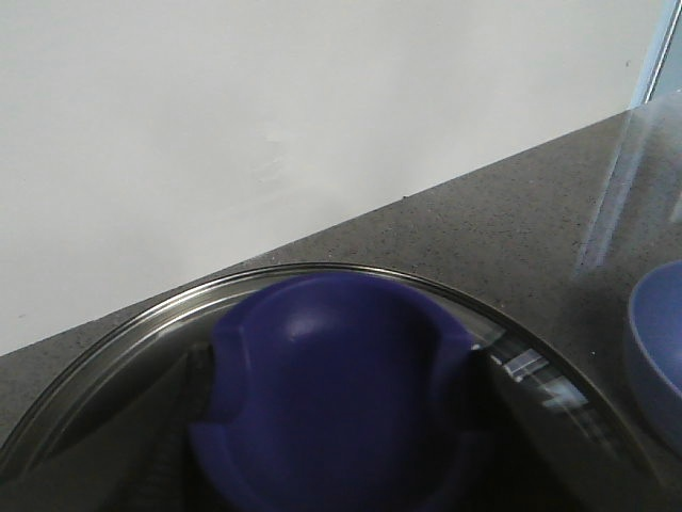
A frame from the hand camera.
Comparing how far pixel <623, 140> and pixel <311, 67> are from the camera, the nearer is pixel <311, 67>.
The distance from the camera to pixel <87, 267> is thirty-six centimetres.
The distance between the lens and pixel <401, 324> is twelve centimetres.
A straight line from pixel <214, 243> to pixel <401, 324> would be thirty-one centimetres long.
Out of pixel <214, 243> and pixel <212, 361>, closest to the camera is pixel <212, 361>.
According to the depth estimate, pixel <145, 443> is seven centimetres from the camera.
